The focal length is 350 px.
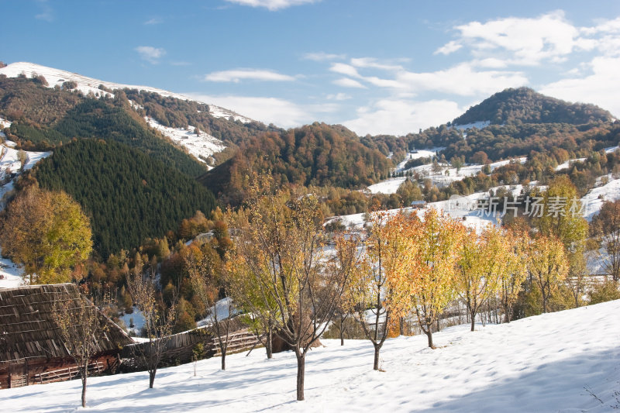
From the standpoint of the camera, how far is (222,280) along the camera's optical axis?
1914 centimetres

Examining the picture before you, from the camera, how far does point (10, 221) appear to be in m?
42.1

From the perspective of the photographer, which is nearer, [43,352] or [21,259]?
[43,352]

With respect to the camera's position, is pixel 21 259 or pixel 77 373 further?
pixel 21 259

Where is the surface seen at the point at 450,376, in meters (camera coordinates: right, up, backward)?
(3.99, -4.83, -9.94)

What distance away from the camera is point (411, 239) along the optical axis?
13617 millimetres

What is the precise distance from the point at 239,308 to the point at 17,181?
88.0 meters

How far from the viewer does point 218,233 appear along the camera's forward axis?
212ft

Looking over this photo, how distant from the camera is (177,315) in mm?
40781

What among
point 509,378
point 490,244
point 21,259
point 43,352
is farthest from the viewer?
point 21,259

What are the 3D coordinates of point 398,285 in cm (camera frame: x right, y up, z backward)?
(323, -287, -1275)

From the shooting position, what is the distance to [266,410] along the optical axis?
952cm

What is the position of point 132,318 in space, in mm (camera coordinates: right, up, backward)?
(-23620, -14923, -46562)

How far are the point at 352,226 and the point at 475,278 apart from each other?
930cm

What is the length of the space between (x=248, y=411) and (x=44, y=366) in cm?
1456

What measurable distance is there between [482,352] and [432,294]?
3.98 m

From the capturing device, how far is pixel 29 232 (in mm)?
29609

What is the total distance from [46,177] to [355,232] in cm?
8299

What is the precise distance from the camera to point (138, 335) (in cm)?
4262

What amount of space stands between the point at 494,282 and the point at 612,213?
174 ft

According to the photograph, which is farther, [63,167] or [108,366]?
[63,167]

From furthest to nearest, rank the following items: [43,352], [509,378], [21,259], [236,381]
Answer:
[21,259], [43,352], [236,381], [509,378]

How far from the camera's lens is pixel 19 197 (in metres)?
61.3
